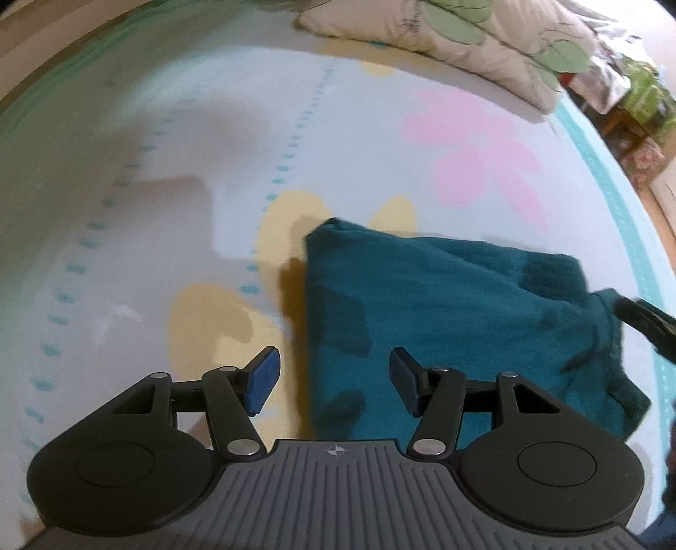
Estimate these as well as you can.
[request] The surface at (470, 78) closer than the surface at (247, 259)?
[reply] no
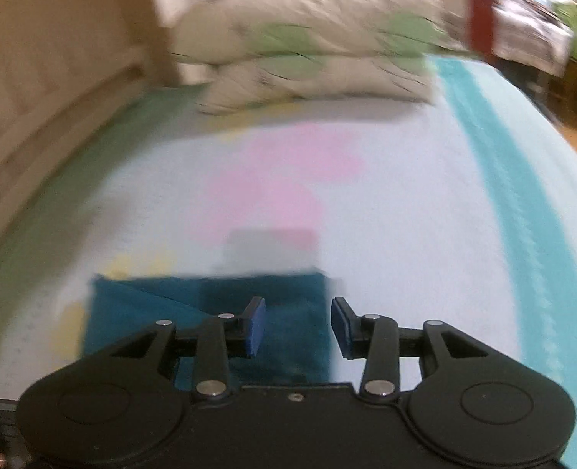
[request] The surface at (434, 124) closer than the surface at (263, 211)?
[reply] no
